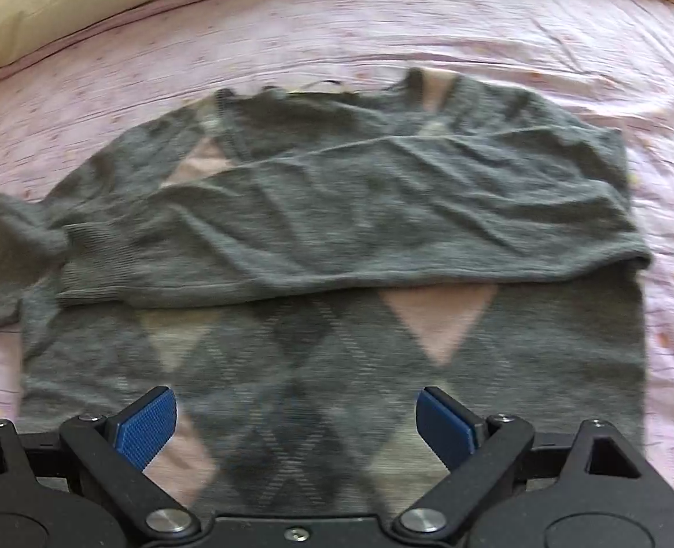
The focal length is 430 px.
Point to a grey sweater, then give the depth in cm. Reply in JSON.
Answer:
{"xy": [352, 355], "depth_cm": 22.0}

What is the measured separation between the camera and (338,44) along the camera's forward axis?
1.269ft

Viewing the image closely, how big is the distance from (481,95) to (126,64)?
0.412 m

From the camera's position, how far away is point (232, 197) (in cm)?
28.2

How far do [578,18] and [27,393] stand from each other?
2.188 feet

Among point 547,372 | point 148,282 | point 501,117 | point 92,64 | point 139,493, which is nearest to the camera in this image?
point 139,493

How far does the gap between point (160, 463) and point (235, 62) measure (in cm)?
37.2

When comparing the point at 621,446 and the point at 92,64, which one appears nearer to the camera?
the point at 621,446

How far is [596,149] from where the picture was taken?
0.264 m

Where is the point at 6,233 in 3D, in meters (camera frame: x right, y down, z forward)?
(-0.272, -0.038, 0.281)

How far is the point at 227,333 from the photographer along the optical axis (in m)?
0.234

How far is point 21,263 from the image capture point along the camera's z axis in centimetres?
27.8

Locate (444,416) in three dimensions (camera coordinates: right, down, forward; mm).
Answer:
(30, 39, 112)

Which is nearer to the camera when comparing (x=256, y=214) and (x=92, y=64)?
(x=256, y=214)

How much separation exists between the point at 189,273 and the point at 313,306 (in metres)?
0.081

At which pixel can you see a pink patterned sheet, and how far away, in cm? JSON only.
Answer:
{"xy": [496, 30], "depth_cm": 38.5}

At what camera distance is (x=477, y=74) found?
34.1 centimetres

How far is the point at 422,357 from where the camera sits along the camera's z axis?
0.217m

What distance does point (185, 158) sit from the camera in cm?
31.2
